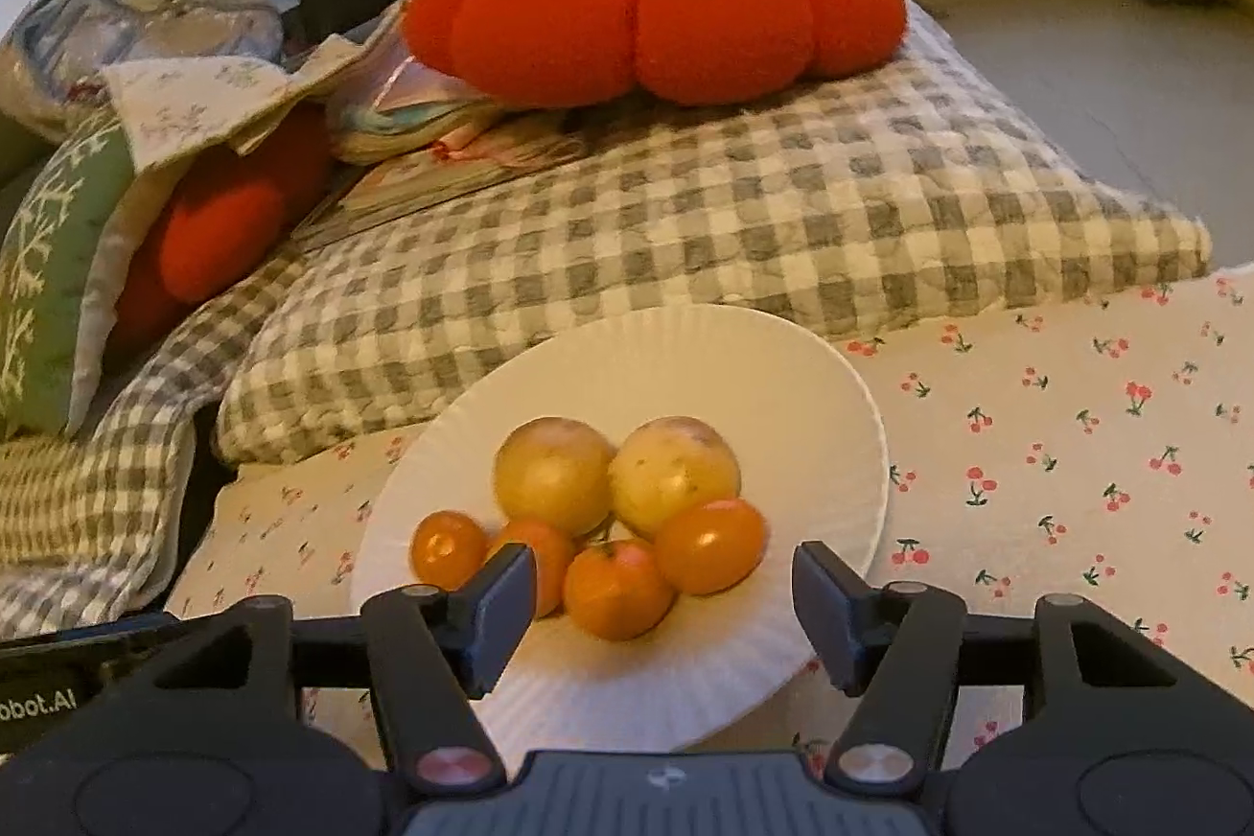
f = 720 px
**Question:** Grasp planning: width of the orange cherry tomato seen at (708, 546)? Answer in a sentence.
**Answer:** Measured across, the orange cherry tomato seen at (708, 546) comes to 39 mm.

**Question:** How far do you reckon the paper plate seen at (800, 421) is from the orange cherry tomato seen at (708, 546)? Answer in a sentence.
**Answer:** The actual distance between the paper plate seen at (800, 421) and the orange cherry tomato seen at (708, 546) is close to 66 mm.

**Question:** What depth would a depth sensor at the camera report for the orange cherry tomato seen at (708, 546)? Answer in a sentence.
**Answer:** The orange cherry tomato seen at (708, 546) is at a depth of 229 mm.

**Question:** Compute the depth of the paper plate in camera coordinates. Answer in a sentence.
**Answer:** Relative to the camera, the paper plate sits at a depth of 267 mm.

